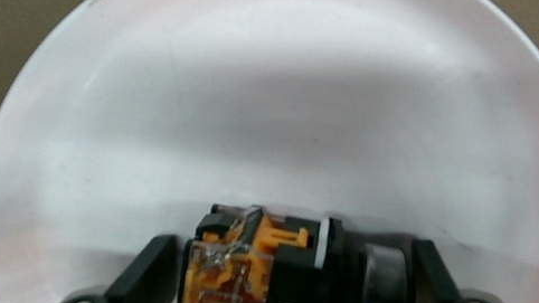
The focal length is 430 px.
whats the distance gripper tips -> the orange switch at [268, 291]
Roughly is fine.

Distance is 46 millimeters.

